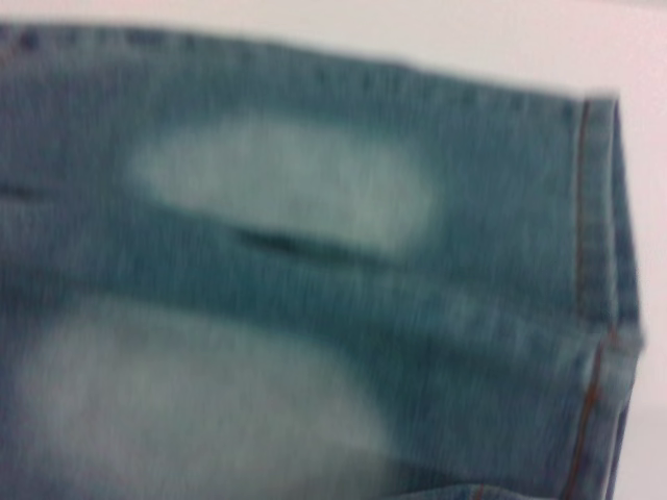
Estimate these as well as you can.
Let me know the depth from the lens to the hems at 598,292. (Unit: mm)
299 millimeters
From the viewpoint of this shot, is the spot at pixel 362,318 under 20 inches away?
Yes
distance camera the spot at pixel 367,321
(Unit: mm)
284 millimeters
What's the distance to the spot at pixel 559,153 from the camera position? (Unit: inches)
13.7 inches
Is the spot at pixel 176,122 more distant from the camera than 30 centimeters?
Yes
